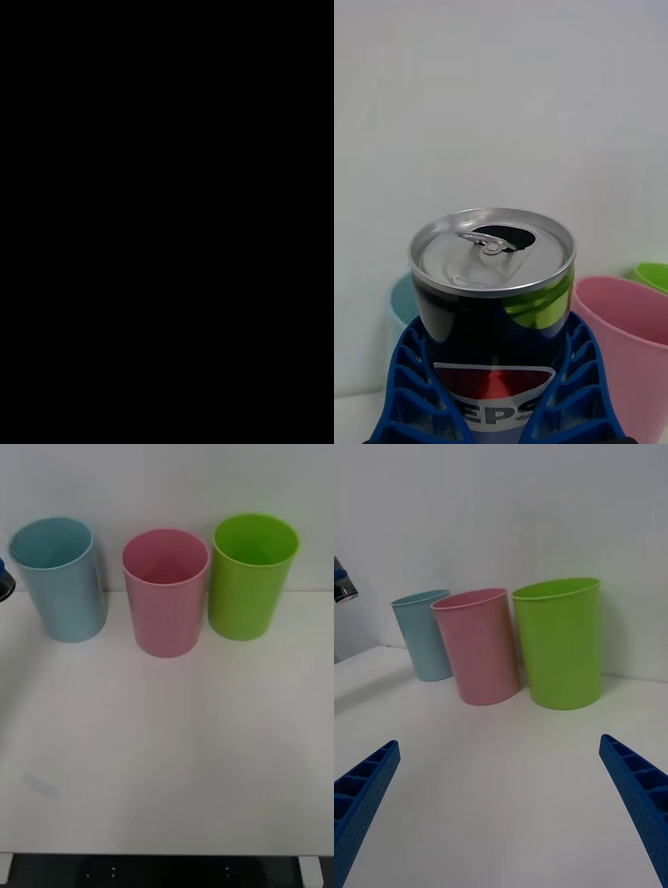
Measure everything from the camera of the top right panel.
Estimate how far from the lens the surface at (625, 28) is. Reply in plain English. Answer: Seen from the camera, the surface at (625, 28) lies at a depth of 38.7 centimetres.
How far away does the surface at (580, 16) sit from the point where this was shot? Reply in plain English. Answer: Seen from the camera, the surface at (580, 16) lies at a depth of 36.1 centimetres.
How far is the surface at (580, 16) located from the surface at (368, 94)? Reply in plain English. Answer: The distance from the surface at (580, 16) to the surface at (368, 94) is 29.3 centimetres.
